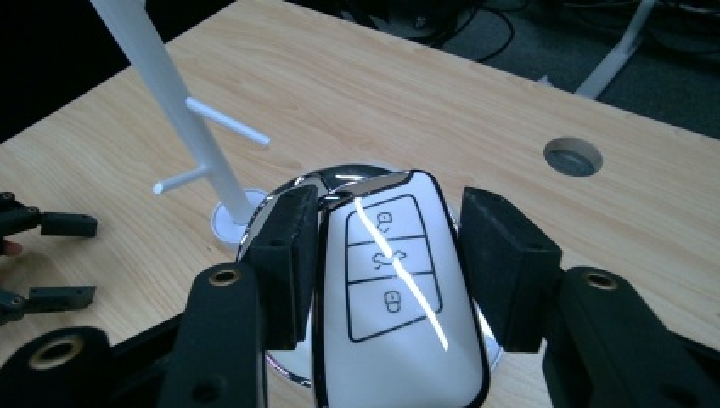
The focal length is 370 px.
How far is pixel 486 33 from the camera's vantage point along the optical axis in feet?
5.275

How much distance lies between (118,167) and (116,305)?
0.167 metres

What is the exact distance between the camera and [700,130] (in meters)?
1.185

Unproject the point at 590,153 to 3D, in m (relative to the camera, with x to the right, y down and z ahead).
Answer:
(0.218, -0.047, 0.347)

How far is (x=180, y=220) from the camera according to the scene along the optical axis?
345 mm

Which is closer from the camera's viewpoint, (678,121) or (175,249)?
(175,249)

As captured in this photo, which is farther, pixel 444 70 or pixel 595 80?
pixel 595 80

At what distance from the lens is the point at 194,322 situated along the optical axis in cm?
5.8

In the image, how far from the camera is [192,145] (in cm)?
24.3

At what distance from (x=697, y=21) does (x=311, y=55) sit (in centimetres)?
179.7

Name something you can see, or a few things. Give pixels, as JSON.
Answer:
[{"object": "white car key fob", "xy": [394, 288]}]

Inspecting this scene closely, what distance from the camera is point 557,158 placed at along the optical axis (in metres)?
0.354

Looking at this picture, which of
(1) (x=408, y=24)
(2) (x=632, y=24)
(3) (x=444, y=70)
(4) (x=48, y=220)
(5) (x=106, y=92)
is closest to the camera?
(4) (x=48, y=220)

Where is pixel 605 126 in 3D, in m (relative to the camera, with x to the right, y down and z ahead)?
(0.239, -0.075, 0.356)

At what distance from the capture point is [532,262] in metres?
0.072

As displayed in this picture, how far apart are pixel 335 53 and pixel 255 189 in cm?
23.4

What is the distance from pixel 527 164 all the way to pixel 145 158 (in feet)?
1.284

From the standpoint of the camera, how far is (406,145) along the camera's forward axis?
369 mm
